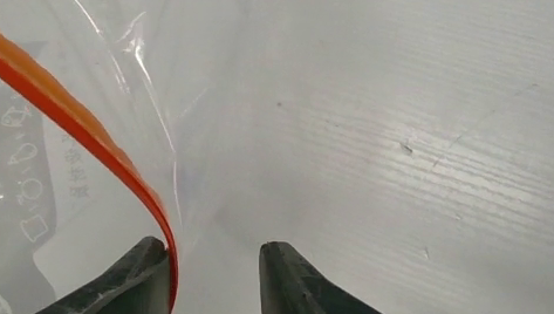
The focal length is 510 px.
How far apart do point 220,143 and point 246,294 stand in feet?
0.354

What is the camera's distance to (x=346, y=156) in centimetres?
32.8

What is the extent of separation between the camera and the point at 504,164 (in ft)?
0.964

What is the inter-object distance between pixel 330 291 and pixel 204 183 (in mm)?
271

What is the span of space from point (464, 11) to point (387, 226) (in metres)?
0.135

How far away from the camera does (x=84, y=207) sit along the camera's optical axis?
0.404m

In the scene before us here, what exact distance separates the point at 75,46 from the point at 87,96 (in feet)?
0.166

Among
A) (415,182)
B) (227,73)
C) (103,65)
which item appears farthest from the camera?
(103,65)

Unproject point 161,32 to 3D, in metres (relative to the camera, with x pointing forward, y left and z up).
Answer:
(0.399, 0.092, 0.099)

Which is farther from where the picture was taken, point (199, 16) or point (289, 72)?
point (199, 16)

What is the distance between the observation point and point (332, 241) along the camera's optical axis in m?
0.323

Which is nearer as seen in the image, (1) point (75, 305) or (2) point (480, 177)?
(1) point (75, 305)

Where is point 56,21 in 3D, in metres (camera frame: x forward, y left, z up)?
(0.447, 0.200, 0.123)

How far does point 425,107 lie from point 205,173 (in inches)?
6.09

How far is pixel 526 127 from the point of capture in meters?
0.293

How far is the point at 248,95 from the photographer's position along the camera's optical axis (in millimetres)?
361

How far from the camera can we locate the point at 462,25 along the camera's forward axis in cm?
31.4

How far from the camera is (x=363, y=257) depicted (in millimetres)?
314

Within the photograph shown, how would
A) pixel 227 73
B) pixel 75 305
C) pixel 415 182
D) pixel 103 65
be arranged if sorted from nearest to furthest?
1. pixel 75 305
2. pixel 415 182
3. pixel 227 73
4. pixel 103 65

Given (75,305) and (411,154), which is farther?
(411,154)

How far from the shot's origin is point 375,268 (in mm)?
310

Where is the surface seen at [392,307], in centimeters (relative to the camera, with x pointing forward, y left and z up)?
(30.3, -6.8, -8.9)

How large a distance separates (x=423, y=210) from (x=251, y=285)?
121 mm
